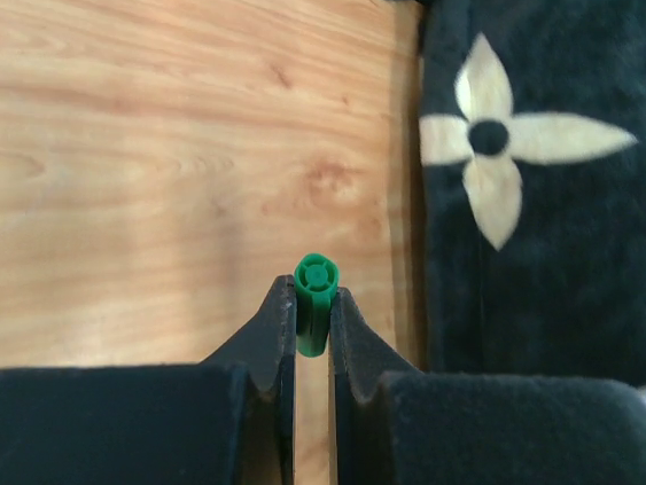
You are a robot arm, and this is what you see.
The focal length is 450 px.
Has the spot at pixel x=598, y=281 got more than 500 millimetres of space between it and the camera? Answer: No
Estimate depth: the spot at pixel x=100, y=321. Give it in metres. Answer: Depth: 0.201 metres.
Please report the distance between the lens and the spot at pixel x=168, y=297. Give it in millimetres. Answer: Maybe 224 millimetres.
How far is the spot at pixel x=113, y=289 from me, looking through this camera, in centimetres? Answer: 20.5 centimetres, roughly.
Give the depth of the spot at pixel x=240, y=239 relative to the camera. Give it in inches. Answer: It's 10.0 inches away.
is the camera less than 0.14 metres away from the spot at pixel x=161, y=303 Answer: No
